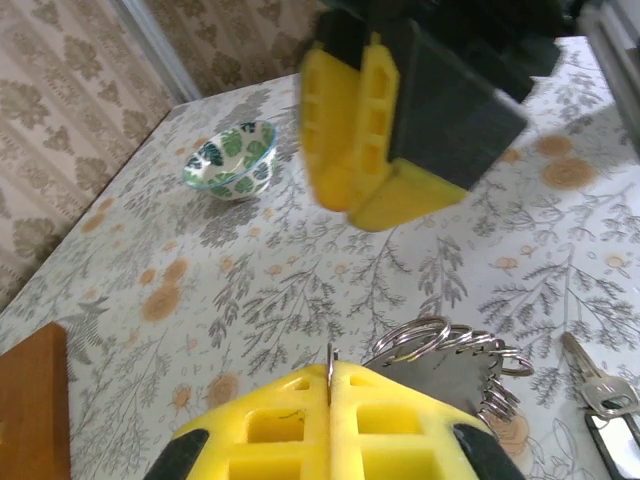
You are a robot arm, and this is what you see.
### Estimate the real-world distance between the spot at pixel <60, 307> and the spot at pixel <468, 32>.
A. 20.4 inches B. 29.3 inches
A

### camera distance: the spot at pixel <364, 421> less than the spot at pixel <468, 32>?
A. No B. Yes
B

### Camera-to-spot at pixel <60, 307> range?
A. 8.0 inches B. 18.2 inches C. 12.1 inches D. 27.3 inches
B

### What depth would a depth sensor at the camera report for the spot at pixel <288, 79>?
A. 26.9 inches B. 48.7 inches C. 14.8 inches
A

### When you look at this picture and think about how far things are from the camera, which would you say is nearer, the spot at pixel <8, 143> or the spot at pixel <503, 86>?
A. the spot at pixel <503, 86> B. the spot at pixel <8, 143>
A

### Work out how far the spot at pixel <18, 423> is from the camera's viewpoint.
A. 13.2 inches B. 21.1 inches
A

